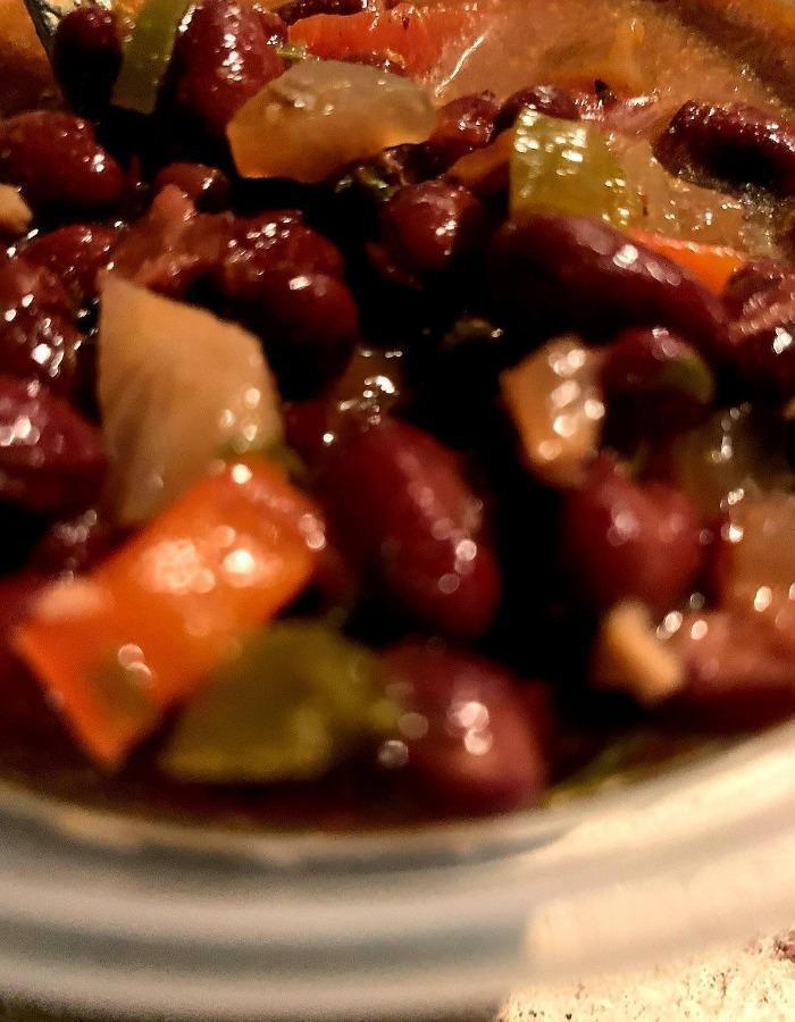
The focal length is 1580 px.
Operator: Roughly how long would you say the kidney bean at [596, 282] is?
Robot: 17 mm
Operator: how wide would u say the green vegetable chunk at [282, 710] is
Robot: 9 mm
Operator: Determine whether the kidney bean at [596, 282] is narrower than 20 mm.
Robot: yes
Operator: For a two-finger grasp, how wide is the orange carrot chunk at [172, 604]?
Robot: 9 mm
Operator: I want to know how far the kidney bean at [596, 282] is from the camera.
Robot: 109 mm
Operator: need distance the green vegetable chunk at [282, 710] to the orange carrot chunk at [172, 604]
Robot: 9 mm
